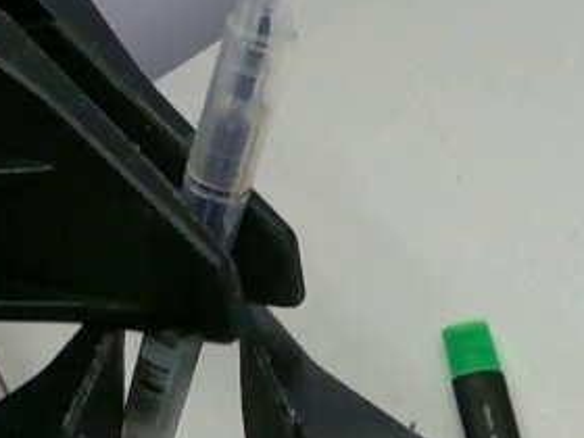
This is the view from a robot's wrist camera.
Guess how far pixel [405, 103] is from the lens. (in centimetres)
It's roughly 62.4cm from the lens.
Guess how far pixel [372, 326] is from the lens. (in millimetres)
It's 499mm away.
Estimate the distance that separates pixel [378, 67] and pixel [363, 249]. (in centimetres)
18.4cm or so.
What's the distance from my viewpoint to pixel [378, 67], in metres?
0.659m.
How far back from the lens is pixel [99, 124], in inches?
It's about 4.6in away.
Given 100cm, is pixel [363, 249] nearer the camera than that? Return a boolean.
True
